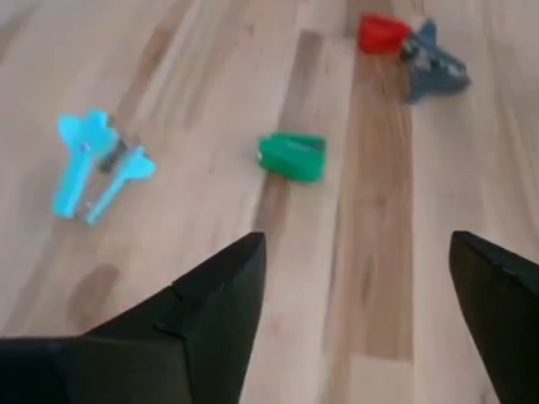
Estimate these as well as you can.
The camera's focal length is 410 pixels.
What distance along the pointing axis separates the jaws from the teal staple remover in centimetres? Digits only. Answer: 9.6
Are the gripper and the teal staple remover aligned to within 4.9 centimeters? Return a boolean. Answer: false
